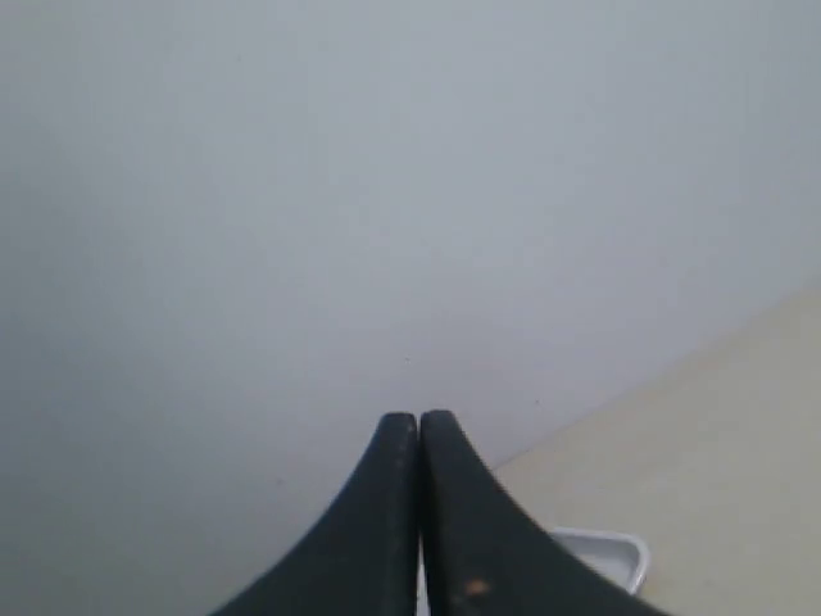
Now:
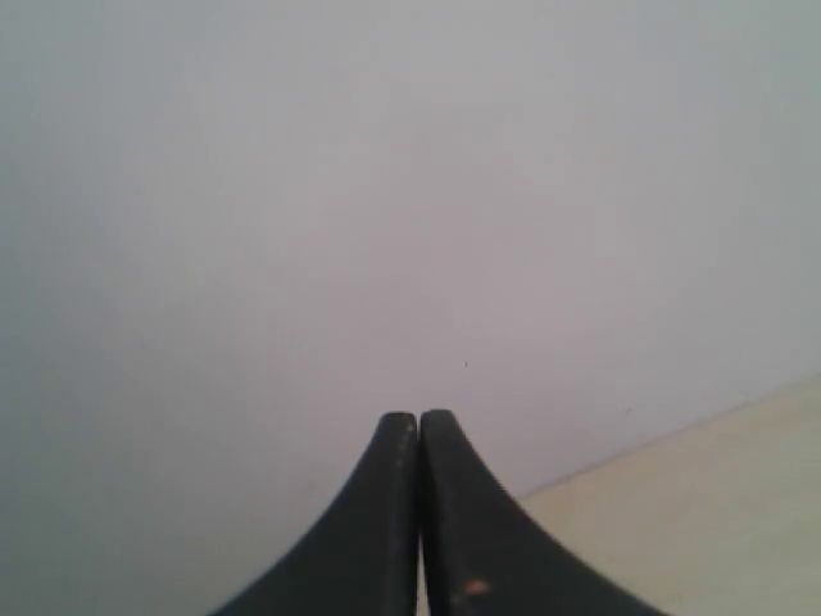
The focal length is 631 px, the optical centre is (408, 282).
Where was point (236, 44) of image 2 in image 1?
[228, 89]
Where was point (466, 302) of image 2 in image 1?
[397, 287]
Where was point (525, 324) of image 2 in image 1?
[443, 304]
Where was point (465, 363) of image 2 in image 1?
[398, 342]
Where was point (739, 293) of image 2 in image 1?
[601, 273]
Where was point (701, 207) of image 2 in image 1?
[563, 204]
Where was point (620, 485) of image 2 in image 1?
[529, 448]
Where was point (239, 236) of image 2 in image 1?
[222, 236]
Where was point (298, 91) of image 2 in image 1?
[270, 122]
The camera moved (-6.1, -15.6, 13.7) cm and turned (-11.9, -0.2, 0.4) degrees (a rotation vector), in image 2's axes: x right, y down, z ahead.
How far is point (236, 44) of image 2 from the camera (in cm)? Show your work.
In image 1: (228, 89)
Lens distortion: small
With the camera's turn undone = (228, 89) rotated by (11.9, 0.2, -0.4) degrees = (212, -65)
Shift in y = -65 - 44 = -109 px
Pixels from centre = -65 - 282 = -347 px
Depth = (focal length * move down - pixels from centre * move ahead) / shift = (631 * (-15.6) - (-347) * 13.7) / (-109) = (-9843.6 - (-4753.9)) / (-109) = -5089.7 / (-109) = 46.7 cm
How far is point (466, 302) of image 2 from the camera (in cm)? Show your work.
In image 1: (397, 287)
Lens distortion: small
With the camera's turn undone = (397, 287) rotated by (11.9, 0.2, -0.4) degrees = (399, 154)
Shift in y = 154 - 302 = -148 px
Pixels from centre = 154 - 282 = -128 px
Depth = (focal length * move down - pixels from centre * move ahead) / shift = (631 * (-15.6) - (-128) * 13.7) / (-148) = (-9843.6 - (-1753.6)) / (-148) = -8090 / (-148) = 54.7 cm
